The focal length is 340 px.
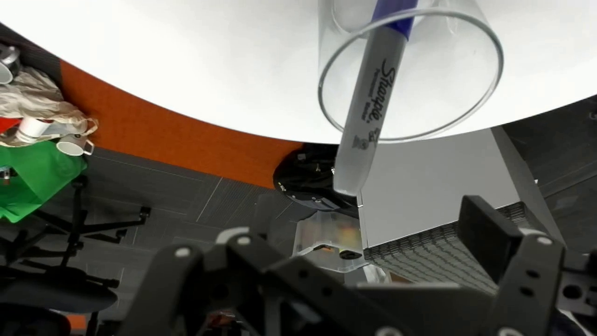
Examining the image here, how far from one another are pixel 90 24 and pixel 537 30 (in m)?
0.298

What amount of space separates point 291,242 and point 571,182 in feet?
5.585

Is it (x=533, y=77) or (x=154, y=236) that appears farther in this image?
(x=154, y=236)

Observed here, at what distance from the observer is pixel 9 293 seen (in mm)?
1598

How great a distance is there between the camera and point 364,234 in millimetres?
1138

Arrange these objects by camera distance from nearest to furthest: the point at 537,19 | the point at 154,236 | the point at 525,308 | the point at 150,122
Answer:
1. the point at 525,308
2. the point at 537,19
3. the point at 150,122
4. the point at 154,236

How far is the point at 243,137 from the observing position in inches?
60.82

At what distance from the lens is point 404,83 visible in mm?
178

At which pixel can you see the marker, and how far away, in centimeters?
(373,98), 16.1 centimeters

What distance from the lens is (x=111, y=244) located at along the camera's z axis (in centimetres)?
262.3

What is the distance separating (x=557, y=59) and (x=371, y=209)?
3.089ft

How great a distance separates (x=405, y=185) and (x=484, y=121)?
0.835 meters

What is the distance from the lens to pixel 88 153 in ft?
5.120

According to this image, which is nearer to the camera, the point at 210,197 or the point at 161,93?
the point at 161,93

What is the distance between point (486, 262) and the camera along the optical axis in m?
0.136

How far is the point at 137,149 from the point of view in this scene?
1.627m

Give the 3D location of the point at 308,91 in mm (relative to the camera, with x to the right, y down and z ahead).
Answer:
(5, -62, 276)

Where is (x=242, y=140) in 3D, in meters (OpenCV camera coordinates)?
(-0.268, -0.129, 1.558)
